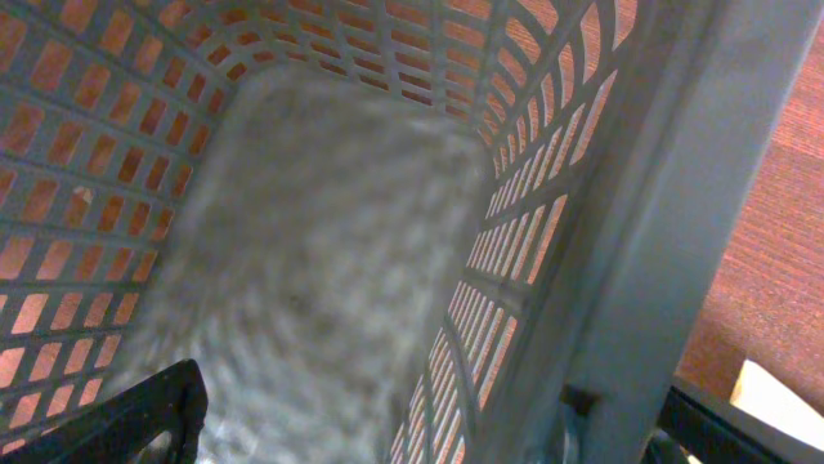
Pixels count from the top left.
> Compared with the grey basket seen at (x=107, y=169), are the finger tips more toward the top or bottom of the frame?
Bottom
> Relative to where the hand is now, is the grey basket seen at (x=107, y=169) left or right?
Left
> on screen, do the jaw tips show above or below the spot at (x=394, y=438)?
Above
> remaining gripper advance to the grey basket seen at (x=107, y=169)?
Roughly 18.5 cm
